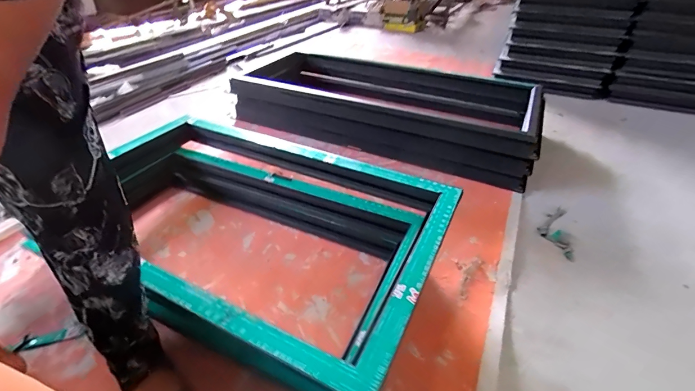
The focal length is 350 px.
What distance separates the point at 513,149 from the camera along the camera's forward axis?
115.3 cm

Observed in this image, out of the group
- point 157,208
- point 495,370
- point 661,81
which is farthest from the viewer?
point 661,81

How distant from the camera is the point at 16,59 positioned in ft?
0.818

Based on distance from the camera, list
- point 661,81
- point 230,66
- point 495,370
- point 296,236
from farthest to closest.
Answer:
point 230,66
point 661,81
point 296,236
point 495,370

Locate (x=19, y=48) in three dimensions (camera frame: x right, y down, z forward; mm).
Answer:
(-232, -104, 245)

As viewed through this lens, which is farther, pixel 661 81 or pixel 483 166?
pixel 661 81

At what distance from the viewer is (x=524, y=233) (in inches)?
41.87

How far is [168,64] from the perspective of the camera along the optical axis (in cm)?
228.2

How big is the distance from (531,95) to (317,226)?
3.444ft

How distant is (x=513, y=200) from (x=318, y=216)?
661 mm

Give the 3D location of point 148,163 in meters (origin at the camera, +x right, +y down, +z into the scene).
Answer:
(-0.692, -0.112, 1.204)

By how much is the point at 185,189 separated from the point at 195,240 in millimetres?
241

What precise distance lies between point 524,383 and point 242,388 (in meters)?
0.585

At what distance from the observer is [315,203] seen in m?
1.003

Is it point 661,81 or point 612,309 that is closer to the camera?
point 612,309

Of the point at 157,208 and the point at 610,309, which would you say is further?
the point at 157,208

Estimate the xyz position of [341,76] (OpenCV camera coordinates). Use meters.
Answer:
(-0.033, -0.669, 1.950)

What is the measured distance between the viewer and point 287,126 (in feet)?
5.150

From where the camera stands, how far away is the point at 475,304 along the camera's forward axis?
0.832 m

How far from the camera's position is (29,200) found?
405 mm

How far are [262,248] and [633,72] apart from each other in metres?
1.925

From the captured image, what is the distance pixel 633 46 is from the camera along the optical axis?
5.613 ft

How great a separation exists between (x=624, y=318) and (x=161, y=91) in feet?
7.154
